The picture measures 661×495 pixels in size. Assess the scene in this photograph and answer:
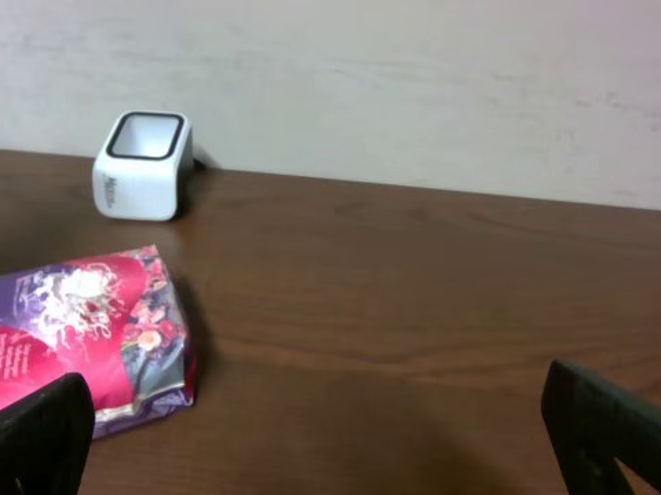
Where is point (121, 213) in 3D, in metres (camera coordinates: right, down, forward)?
(-0.224, -0.036, 0.467)

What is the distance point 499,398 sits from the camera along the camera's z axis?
1.035 ft

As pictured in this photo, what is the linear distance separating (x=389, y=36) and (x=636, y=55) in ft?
0.938

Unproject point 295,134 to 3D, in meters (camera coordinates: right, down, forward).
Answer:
(-0.047, -0.150, 0.590)

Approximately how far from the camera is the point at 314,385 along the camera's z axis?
30.9 centimetres

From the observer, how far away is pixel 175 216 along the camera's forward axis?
491mm

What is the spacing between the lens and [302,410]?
290 millimetres

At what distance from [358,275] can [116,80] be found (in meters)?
0.410

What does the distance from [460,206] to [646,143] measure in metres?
0.247

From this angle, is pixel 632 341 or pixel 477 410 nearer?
pixel 477 410

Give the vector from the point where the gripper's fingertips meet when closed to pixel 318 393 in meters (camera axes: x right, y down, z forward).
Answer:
(-0.003, 0.065, 0.208)

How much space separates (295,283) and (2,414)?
13.25 inches

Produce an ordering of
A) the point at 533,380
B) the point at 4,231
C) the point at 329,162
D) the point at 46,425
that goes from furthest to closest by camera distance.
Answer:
the point at 329,162 > the point at 4,231 > the point at 533,380 > the point at 46,425

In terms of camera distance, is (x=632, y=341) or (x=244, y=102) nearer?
(x=632, y=341)

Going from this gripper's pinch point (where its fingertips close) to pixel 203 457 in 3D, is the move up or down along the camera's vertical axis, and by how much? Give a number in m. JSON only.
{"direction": "down", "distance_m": 0.087}

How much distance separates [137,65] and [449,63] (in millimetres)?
387

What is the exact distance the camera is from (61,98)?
575 mm

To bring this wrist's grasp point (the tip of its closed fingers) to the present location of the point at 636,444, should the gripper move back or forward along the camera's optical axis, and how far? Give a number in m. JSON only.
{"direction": "back", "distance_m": 0.023}

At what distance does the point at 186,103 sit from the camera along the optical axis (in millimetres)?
574

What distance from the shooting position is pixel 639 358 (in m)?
0.365

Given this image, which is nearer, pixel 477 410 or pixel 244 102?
pixel 477 410

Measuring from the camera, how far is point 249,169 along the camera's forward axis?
24.36 inches

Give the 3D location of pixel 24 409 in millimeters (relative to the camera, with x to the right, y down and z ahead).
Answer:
(-52, 28, 73)

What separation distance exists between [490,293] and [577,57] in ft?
1.046

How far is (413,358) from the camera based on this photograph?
1.120 ft

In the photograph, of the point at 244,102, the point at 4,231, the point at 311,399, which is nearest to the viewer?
the point at 311,399

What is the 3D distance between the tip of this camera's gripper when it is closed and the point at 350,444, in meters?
0.198
